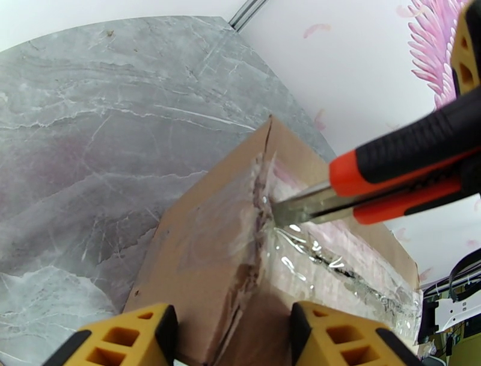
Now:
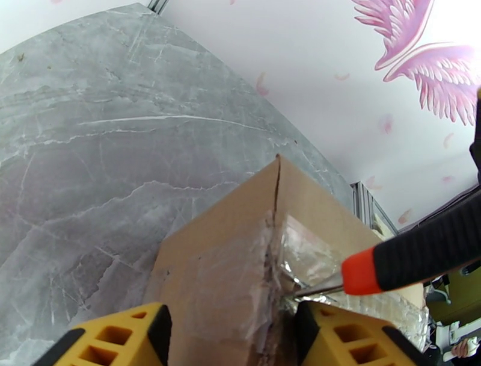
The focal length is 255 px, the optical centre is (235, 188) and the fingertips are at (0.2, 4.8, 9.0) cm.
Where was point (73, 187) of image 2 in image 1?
[139, 154]
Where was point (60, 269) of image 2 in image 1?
[107, 216]
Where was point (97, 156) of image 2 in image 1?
[166, 136]
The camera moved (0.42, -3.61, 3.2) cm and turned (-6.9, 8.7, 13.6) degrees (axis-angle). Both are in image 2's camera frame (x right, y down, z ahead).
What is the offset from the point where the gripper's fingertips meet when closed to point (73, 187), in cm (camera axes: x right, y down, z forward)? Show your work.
Same point in image 1: (139, 154)
Lens distortion: small
With the camera's turn undone = (139, 154) rotated by (6.9, -8.7, -13.6) degrees = (80, 149)
Parallax in y = 149 - 187 = -38 px
Pixels from centre = 149 - 188 = -39 px
Depth = (focal length × move down - pixels from centre × move ahead) / parallax = (255 × (-3.61) - (-39) × 3.2) / (-38) = (-920.55 - (-124.8)) / (-38) = -795.75 / (-38) = 20.9 cm
Right of the camera ≈ -15.8 cm
Down from the camera ≈ -0.1 cm
From the fingertips = (right, down, depth) - fingertips = (-15.8, -0.1, 20.9) - (0.2, 4.8, 9.0) = (-16.0, -4.9, 11.9) cm
Between the fingers? no
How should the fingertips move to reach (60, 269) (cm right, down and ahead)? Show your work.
Same point in image 1: (107, 216)
Lens distortion: too large to triangulate
Depth by eye ≈ 16.7 cm
Right of the camera ≈ -14.9 cm
Down from the camera ≈ 6.9 cm
From the fingertips = (right, down, depth) - fingertips = (-14.9, 6.9, 16.7) - (0.2, 4.8, 9.0) = (-15.1, 2.1, 7.7) cm
Between the fingers? no
